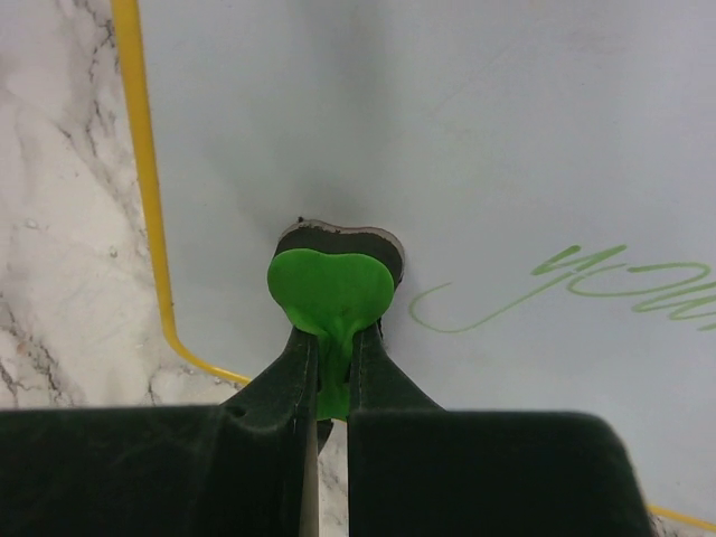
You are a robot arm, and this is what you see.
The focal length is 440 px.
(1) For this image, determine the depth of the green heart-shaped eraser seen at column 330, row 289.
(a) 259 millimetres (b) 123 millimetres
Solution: (b) 123 millimetres
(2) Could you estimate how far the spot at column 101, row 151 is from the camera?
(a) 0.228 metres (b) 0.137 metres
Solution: (a) 0.228 metres
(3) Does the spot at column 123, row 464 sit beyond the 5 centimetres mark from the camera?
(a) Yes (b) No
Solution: (b) No
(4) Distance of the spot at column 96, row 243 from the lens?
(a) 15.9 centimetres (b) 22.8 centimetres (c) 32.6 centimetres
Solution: (b) 22.8 centimetres
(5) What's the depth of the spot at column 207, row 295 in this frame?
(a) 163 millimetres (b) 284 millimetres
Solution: (a) 163 millimetres
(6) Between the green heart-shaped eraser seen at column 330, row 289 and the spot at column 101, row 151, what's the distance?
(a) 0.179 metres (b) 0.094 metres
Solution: (a) 0.179 metres
